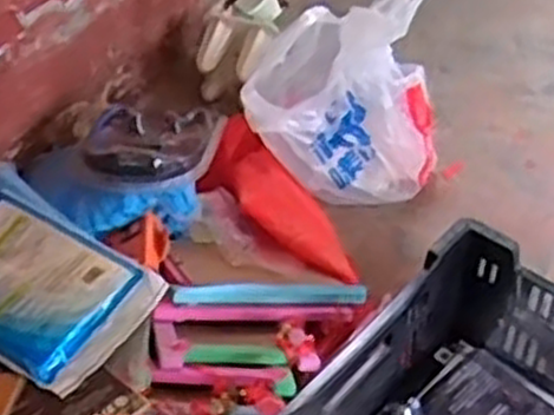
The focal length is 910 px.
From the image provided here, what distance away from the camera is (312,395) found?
85.8cm

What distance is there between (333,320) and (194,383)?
0.656 ft

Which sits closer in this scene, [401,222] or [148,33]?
[401,222]

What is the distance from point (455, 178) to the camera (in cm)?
131.5

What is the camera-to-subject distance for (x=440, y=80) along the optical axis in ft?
5.010

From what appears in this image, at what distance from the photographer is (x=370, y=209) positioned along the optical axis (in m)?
1.205

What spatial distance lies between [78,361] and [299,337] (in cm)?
22.0

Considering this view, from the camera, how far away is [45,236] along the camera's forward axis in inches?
36.73

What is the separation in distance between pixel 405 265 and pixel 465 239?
0.227 m

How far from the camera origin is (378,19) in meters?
1.098

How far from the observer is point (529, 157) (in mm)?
1341

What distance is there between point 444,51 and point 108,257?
898 mm

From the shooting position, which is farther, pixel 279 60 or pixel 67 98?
pixel 67 98

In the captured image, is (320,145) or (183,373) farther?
(320,145)

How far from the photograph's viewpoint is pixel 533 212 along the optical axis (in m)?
1.259

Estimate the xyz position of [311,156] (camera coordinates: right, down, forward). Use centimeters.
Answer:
(4.5, -6.7, 118.0)

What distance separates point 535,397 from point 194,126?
20.02 inches

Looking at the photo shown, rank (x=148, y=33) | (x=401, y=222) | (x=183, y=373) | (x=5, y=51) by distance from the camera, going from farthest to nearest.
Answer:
(x=148, y=33)
(x=401, y=222)
(x=5, y=51)
(x=183, y=373)

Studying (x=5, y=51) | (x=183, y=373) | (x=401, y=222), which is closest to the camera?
(x=183, y=373)

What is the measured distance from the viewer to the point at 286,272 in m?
1.014

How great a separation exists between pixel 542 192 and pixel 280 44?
0.459 metres

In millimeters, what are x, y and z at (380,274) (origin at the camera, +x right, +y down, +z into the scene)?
(132, 85, 1148)

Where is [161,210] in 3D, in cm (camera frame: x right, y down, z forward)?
(-13.1, 0.3, 103.8)
